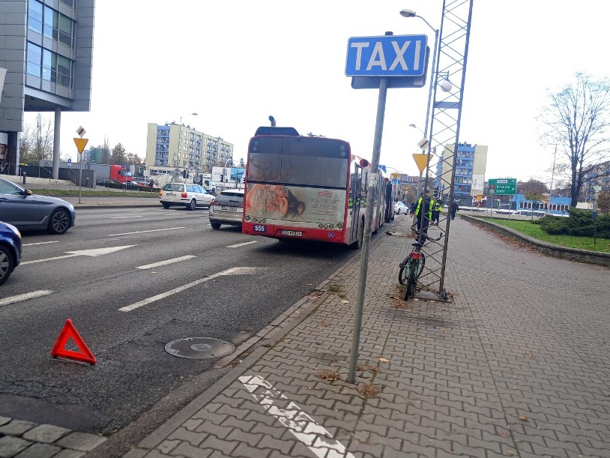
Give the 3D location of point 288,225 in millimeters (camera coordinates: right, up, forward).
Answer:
(-436, 96, 12333)

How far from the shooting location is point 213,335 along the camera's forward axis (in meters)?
5.77

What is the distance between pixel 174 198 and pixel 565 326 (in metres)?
26.9

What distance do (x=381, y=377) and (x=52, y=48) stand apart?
4973 cm

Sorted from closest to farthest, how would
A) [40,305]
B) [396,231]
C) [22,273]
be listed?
[40,305], [22,273], [396,231]

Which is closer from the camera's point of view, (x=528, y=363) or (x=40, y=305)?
(x=528, y=363)

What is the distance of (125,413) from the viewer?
12.1 ft

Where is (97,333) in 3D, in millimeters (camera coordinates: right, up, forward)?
(-2380, -1197, 5494)

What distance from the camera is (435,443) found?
134 inches

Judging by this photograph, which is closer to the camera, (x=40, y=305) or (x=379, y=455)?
(x=379, y=455)

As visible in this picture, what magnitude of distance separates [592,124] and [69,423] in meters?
44.7

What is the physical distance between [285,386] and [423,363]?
1647mm

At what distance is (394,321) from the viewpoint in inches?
263

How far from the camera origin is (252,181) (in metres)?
12.6

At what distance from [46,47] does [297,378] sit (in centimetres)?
4896

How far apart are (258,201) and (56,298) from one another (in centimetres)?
650

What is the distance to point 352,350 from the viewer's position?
14.2ft

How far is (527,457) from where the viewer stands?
332 centimetres

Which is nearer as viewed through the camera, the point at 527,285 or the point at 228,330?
the point at 228,330

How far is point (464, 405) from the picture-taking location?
160 inches

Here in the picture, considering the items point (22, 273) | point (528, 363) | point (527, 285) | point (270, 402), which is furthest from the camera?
point (527, 285)

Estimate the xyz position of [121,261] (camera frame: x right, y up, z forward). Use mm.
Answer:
(-3873, -679, 10067)

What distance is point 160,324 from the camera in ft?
19.6
